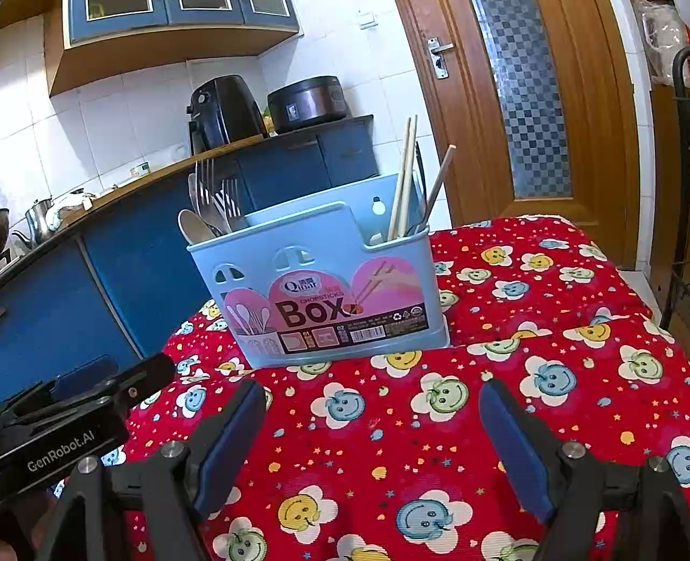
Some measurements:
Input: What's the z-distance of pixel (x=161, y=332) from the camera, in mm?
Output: approximately 649mm
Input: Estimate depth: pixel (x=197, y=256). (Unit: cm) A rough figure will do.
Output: approximately 25cm
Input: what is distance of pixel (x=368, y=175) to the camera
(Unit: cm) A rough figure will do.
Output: approximately 140cm
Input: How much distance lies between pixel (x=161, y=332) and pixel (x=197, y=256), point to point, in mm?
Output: approximately 506mm
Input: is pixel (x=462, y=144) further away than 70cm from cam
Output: yes
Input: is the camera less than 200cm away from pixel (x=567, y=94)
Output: yes
